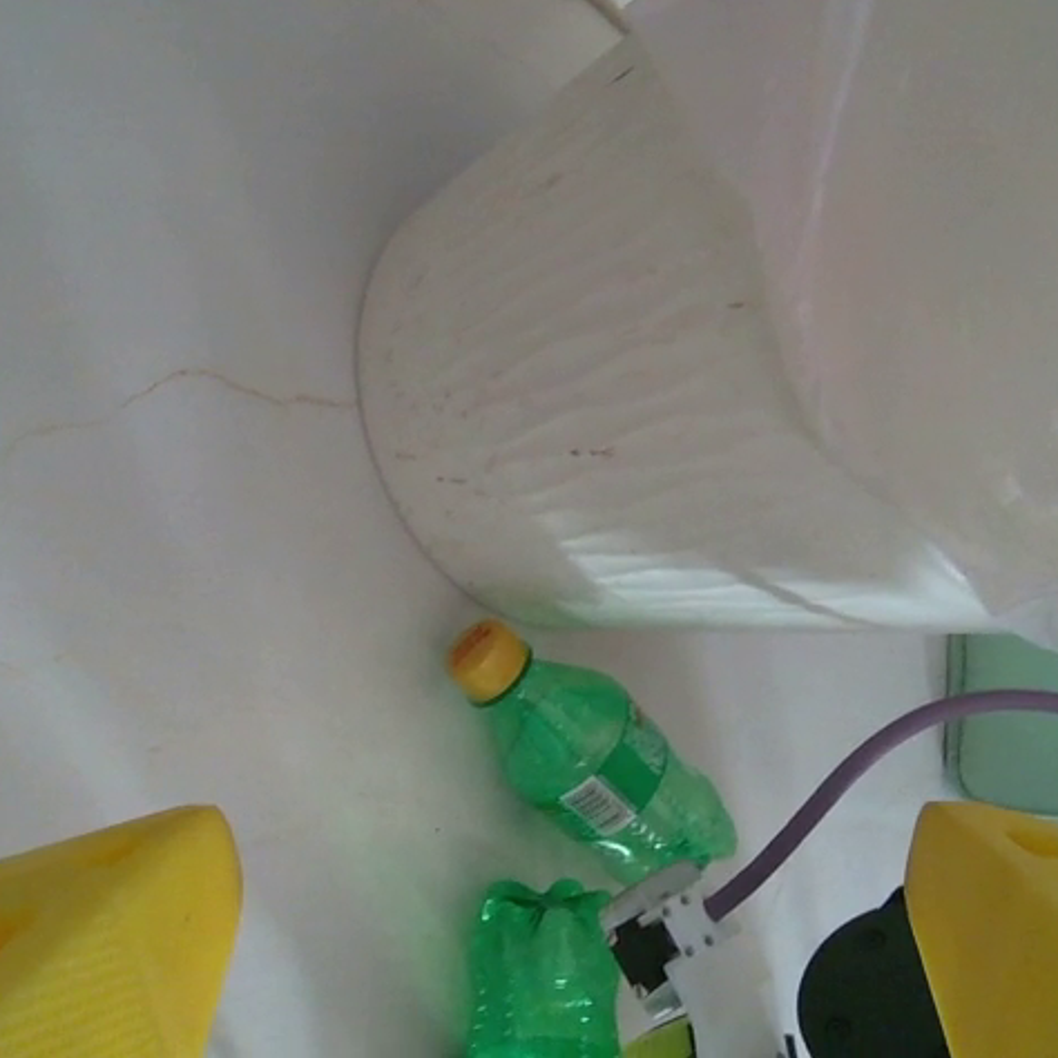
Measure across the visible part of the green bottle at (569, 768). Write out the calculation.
Real size ≈ 5.6 cm
Edges: (532, 804), (635, 708)
Apparent size = √((635 − 532)² + (804 − 708)²) = 141 px
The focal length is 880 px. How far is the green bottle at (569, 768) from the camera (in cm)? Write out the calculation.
Depth = focal length × real size ÷ apparent size = 880 × 5.6 ÷ 141 = 35.0 cm
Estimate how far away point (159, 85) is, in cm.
31.7
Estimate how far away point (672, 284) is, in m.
0.229
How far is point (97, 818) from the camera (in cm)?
26.9
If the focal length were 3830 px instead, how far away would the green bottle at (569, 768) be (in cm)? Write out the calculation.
Depth = focal length × real size ÷ apparent size = 3830 × 5.6 ÷ 141 = 152.1 cm
